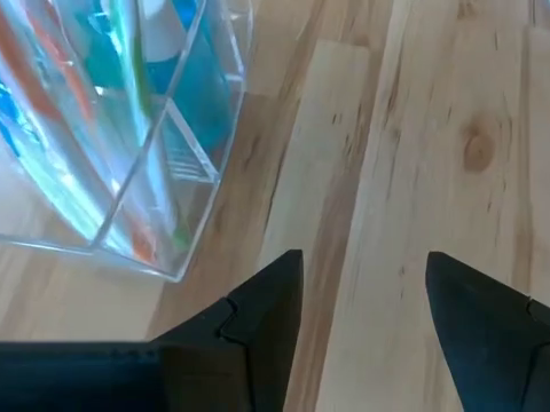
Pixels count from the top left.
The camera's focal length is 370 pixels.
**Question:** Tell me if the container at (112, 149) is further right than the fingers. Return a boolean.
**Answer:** False

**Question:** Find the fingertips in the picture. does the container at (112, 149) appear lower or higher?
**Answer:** Higher

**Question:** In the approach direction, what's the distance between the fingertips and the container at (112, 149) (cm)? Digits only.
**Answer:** 3.7

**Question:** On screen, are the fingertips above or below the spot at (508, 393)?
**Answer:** Above

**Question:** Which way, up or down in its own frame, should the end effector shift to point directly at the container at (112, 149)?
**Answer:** up

